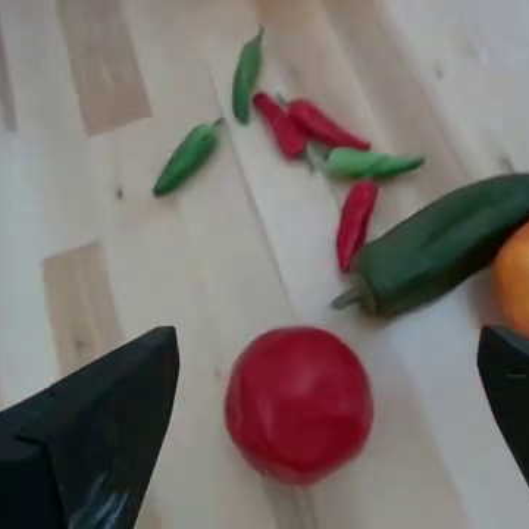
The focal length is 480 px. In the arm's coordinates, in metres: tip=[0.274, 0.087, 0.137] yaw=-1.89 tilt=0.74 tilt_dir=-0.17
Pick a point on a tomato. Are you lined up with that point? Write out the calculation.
Tomato: at (300, 406)
Where the gripper would land if lowered straight down: (344, 395)
Offset right in the picture ≈ -0.017 m
Offset up in the picture ≈ -0.005 m
Picture right, in the arm's axes = (cos(yaw), sin(yaw)) = (cos(-1.89), sin(-1.89)) = (-0.314, -0.949)
Picture up, in the arm's axes = (-sin(yaw), cos(yaw)) = (0.949, -0.314)
Move = offset right × picture right + offset up × picture up = -0.017 × (-0.314, -0.949) + (-0.005) × (0.949, -0.314) = (0.001, 0.018) m
New position = tip + move = (0.274, 0.087) + (0.001, 0.018) = (0.275, 0.105) m
Length of the move = √(0.001² + 0.018²) = 0.018 m
Lined up (within 0.02 m)? 0.018 < 0.02, so yes
